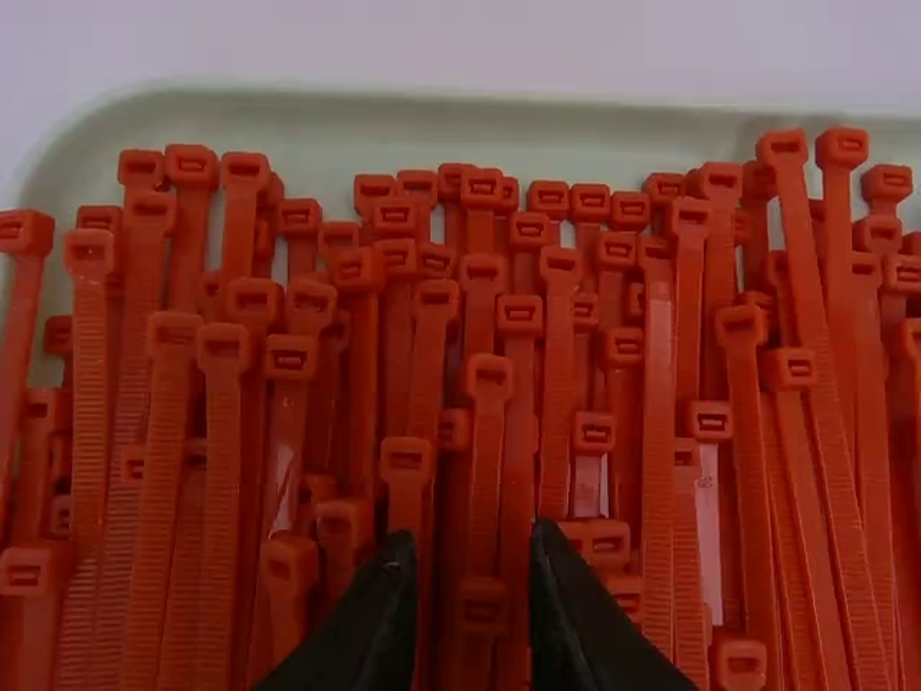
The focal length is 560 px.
How far left/right must the TCP travel to sit in line with the tray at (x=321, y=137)? In inches, please. Number only. Positive means right.
-1.4
In this wrist-cam shot, should you move up or down to point straight at the tray?
up
Tell me the along-axis distance from the gripper's tips to the tray. In inches, please. Number only.
2.7
